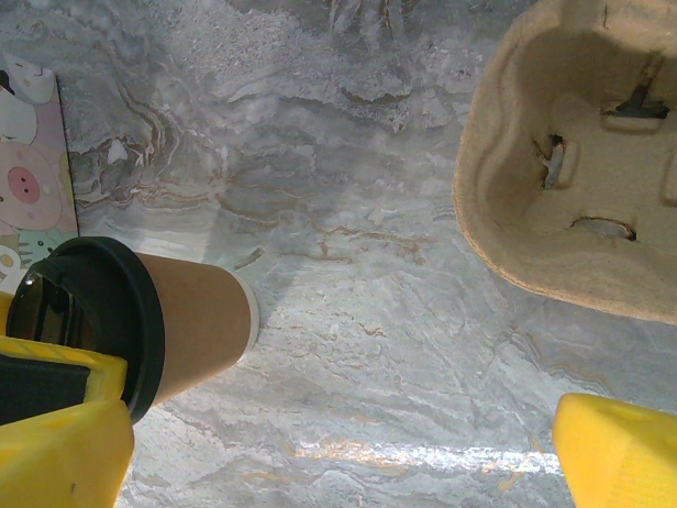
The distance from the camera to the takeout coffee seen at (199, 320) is 20.0 cm.
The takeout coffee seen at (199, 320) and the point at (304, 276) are 6.8 cm apart.
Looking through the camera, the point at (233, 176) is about 27.2 cm away.
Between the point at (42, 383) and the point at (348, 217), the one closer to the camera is the point at (42, 383).
